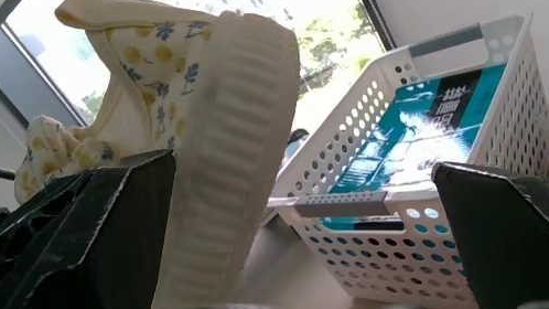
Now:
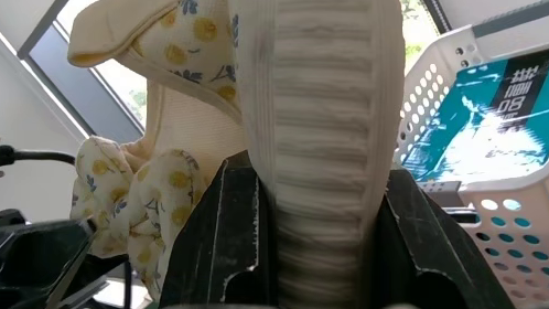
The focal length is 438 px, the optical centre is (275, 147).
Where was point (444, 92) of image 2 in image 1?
[385, 107]
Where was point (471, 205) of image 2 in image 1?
[396, 214]
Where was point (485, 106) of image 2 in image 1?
[419, 122]
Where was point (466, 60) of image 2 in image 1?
[405, 78]
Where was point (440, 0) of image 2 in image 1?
[385, 19]
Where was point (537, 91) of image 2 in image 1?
[463, 108]
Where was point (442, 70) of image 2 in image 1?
[383, 86]
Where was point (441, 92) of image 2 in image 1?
[382, 107]
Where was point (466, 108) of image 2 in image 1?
[402, 123]
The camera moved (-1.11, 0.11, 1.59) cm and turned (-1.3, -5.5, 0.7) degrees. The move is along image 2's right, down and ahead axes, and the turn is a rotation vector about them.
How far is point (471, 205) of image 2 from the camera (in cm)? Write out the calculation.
Match in image 1: (396, 214)
Lens distortion: small
Corrected for the turn = (396, 214) rotated by (1.3, 5.5, -0.7) degrees = (443, 204)
Parallax in x = 443 - 471 = -28 px
Pixels from centre = 443 - 275 = 168 px
Depth = (focal length * move right - pixels from centre * move ahead) / parallax = (438 * (-1.11) - 168 * 1.59) / (-28) = (-486.18 - 267.12) / (-28) = -753.3 / (-28) = 26.9 cm
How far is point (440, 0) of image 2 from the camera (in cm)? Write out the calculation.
Match in image 1: (385, 19)
Lens distortion: small
Corrected for the turn = (385, 19) rotated by (1.3, 5.5, -0.7) degrees = (430, 3)
Parallax in x = 430 - 440 = -10 px
Pixels from centre = 430 - 275 = 155 px
Depth = (focal length * move right - pixels from centre * move ahead) / parallax = (438 * (-1.11) - 155 * 1.59) / (-10) = (-486.18 - 246.45) / (-10) = -732.63 / (-10) = 73.3 cm
